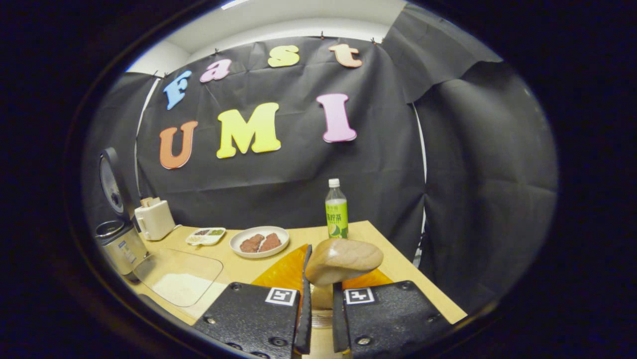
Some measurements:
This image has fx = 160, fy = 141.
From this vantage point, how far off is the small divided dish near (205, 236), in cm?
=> 47.2 cm
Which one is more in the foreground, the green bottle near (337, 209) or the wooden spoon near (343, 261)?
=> The wooden spoon
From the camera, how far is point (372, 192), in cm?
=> 75.4 cm
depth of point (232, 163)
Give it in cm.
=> 71.8 cm
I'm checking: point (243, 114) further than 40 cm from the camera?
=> Yes
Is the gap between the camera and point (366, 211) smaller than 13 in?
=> No
